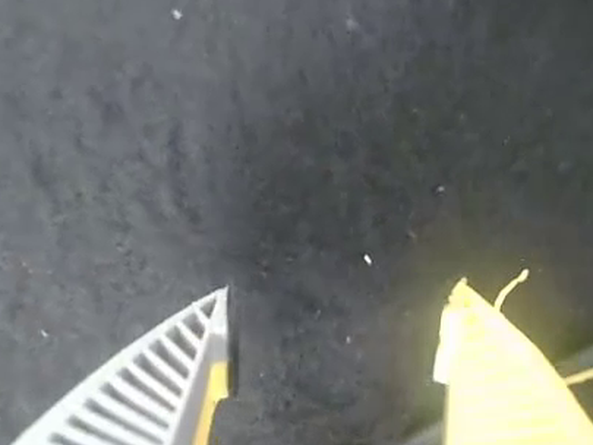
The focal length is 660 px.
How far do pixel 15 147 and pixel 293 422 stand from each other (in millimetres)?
75

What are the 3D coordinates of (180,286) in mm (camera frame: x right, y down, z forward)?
(-22, 12, 128)

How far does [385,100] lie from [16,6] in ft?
0.218

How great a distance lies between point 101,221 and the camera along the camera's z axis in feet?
0.411

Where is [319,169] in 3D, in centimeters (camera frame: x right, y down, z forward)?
(0.4, -1.0, 12.3)

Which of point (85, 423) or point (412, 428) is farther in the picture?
point (412, 428)

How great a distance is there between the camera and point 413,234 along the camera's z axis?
12.6 cm

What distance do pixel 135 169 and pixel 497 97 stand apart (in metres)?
0.067

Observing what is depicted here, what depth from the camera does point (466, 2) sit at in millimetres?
116

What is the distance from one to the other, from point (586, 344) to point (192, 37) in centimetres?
9.5

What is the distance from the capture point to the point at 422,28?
11.7 cm

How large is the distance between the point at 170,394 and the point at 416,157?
0.061 meters

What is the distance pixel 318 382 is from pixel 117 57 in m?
0.072

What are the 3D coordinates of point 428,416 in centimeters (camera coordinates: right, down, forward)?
(2.7, 3.9, 13.5)

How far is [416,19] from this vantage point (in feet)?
0.382

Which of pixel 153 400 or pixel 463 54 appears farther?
pixel 463 54

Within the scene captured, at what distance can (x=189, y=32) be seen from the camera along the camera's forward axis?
0.383 ft

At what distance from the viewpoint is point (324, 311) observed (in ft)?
0.425

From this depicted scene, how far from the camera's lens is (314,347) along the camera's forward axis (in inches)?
5.16

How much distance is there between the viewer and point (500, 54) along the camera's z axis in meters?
0.118

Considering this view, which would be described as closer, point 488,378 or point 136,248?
point 488,378
